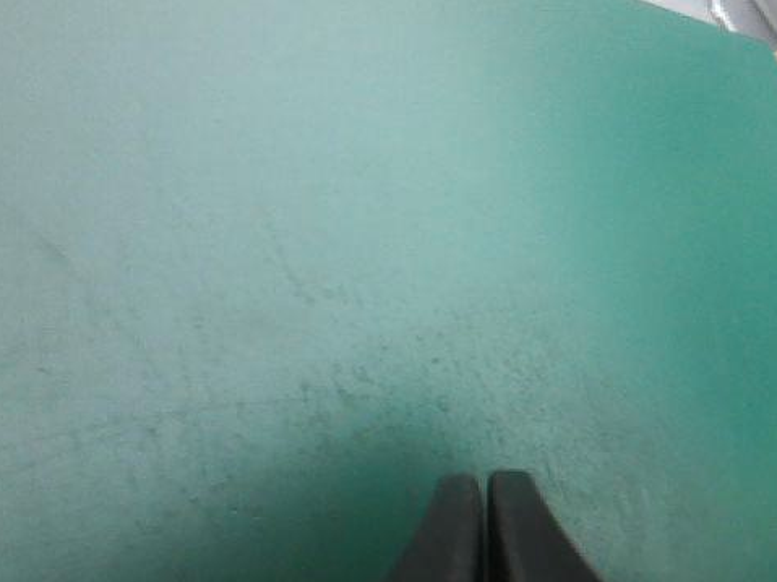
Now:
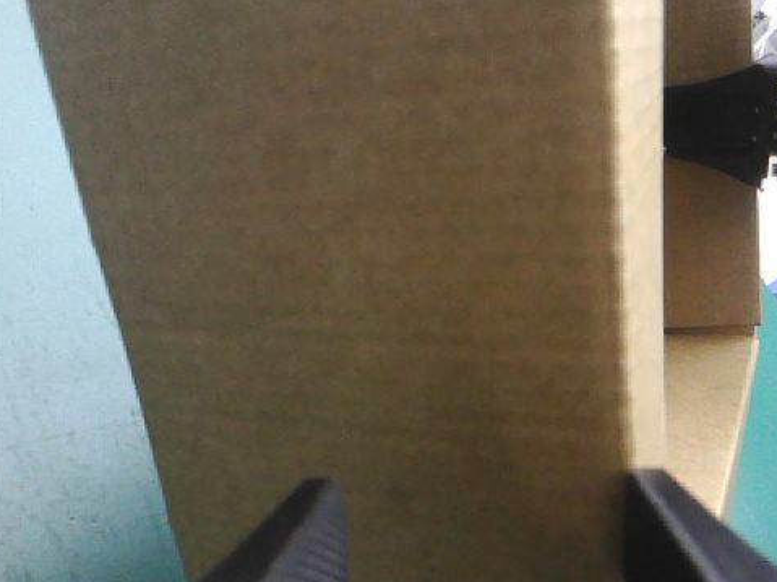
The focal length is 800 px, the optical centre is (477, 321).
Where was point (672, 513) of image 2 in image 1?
on the gripper
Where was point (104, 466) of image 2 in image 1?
[267, 444]
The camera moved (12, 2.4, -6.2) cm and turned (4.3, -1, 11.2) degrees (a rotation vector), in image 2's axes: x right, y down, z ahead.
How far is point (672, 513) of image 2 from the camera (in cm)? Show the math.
In image 1: it moves with the camera, so can't triangulate
Depth by eye ≈ 10.0 cm
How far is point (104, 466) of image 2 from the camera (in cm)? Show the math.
In image 1: (267, 444)
Lens distortion: small
Corrected for the turn = (267, 444) rotated by (-4.3, 1, -11.2) degrees = (313, 543)
Shift in x = 313 - 104 = 209 px
Pixels from centre = 313 - 477 = -164 px
Depth = (focal length × move right - pixels from centre × move ahead) / shift = (800 × 12 - (-164) × (-6.2)) / 209 = (9600 - 1016.8) / 209 = 8583.2 / 209 = 41.1 cm
